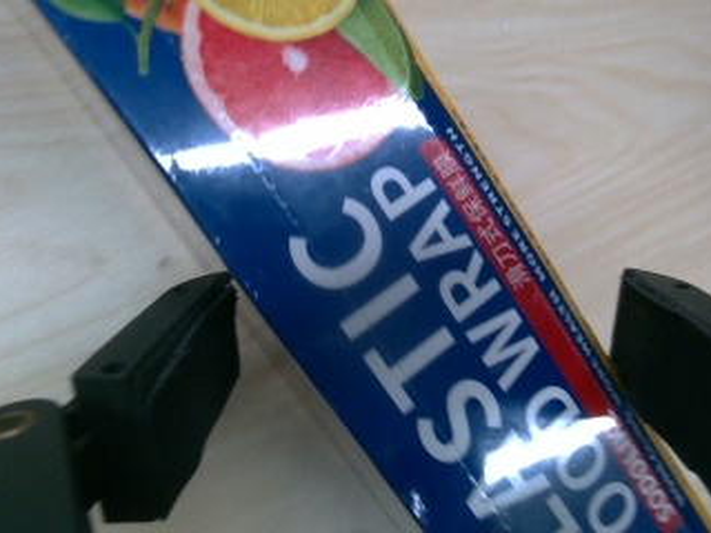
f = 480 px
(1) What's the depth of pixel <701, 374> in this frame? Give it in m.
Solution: 0.073 meters
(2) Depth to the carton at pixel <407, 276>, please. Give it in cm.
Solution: 8.2 centimeters
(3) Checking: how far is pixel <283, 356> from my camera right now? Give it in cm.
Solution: 12.3 centimeters
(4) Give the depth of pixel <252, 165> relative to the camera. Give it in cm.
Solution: 7.9 centimeters
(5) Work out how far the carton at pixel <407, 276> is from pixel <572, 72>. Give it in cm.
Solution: 12.9 centimeters
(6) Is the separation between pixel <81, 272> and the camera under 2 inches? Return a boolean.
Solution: False
